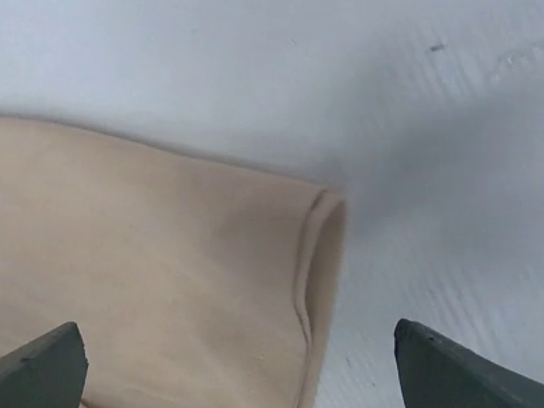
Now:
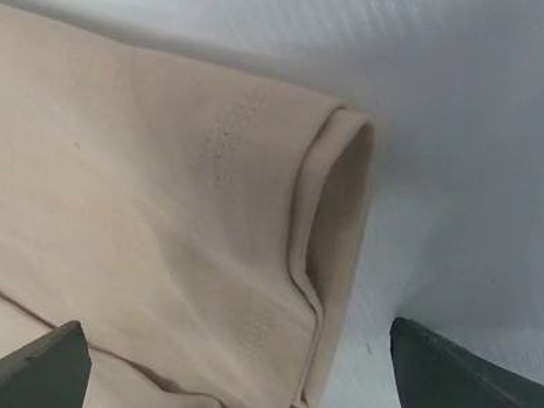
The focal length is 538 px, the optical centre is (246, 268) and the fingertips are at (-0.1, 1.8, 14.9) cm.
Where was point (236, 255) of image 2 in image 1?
[250, 299]
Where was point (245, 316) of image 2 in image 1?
[252, 352]
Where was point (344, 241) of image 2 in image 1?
[326, 287]
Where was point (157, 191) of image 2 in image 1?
[189, 256]
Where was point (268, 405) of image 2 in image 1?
out of view
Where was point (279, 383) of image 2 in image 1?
[280, 400]
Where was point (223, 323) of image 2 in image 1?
[233, 361]
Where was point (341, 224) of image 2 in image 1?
[325, 274]
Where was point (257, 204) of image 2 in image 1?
[277, 249]
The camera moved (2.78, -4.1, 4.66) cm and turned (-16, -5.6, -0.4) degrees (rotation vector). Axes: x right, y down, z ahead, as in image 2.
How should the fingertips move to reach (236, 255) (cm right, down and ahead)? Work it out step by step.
Same point in image 1: (250, 299)
Lens distortion: small
Without the rotation = (250, 299) rotated by (16, 5.6, 0.4) degrees = (304, 147)
Shift in y = 147 - 255 = -108 px
Pixels from centre = 147 - 268 = -121 px
Depth = (focal length * move down - pixels from centre * move ahead) / shift = (538 * (-4.1) - (-121) * 4.66) / (-108) = (-2205.8 - (-563.86)) / (-108) = -1641.94 / (-108) = 15.2 cm
Right of the camera = (x - centre x) * depth / focal length = (236 - 246) * 15.2 / 538 = -0.3 cm
Down from the camera = (y - centre y) * depth / focal length = (255 - 268) * 15.2 / 538 = -0.4 cm
From the fingertips = (right, down, depth) - fingertips = (-0.3, -0.4, 15.2) - (-0.1, 1.8, 14.9) = (-0.2, -2.2, 0.3) cm
Between the fingers? no
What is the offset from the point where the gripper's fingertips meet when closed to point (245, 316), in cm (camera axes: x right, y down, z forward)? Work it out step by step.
Same point in image 1: (252, 352)
Lens distortion: small
Without the rotation = (252, 352) rotated by (16, 5.6, 0.4) degrees = (305, 201)
Shift in y = 201 - 316 = -115 px
Pixels from centre = 201 - 268 = -67 px
Depth = (focal length * move down - pixels from centre * move ahead) / shift = (538 * (-4.1) - (-67) * 4.66) / (-115) = (-2205.8 - (-312.22)) / (-115) = -1893.58 / (-115) = 16.5 cm
Right of the camera = (x - centre x) * depth / focal length = (245 - 246) * 16.5 / 538 = 0.0 cm
Down from the camera = (y - centre y) * depth / focal length = (316 - 268) * 16.5 / 538 = 1.5 cm
From the fingertips = (right, down, depth) - fingertips = (0.0, 1.5, 16.5) - (-0.1, 1.8, 14.9) = (0.1, -0.3, 1.6) cm
Between the fingers? maybe
